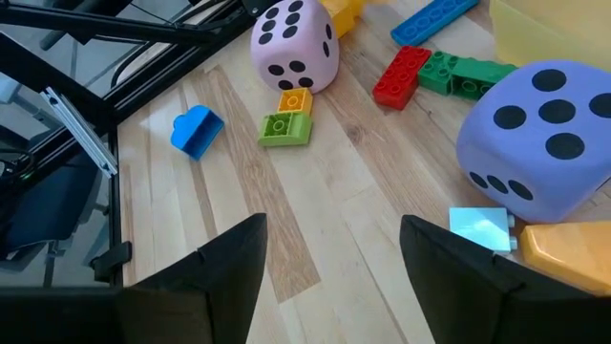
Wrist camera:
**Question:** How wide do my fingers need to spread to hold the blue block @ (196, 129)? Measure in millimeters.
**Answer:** Just about 59 millimeters.

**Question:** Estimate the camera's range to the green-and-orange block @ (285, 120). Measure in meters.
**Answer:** The depth is 0.350 meters.

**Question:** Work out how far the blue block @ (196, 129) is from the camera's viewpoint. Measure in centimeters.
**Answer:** 38.9 centimeters, roughly.

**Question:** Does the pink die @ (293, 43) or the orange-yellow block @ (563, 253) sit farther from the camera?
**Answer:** The pink die, I'd say.

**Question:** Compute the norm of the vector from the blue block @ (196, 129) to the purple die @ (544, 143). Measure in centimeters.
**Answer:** Somewhere around 35.0 centimeters.

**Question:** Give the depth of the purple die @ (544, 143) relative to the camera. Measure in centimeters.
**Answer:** The purple die @ (544, 143) sits about 17.5 centimeters away.

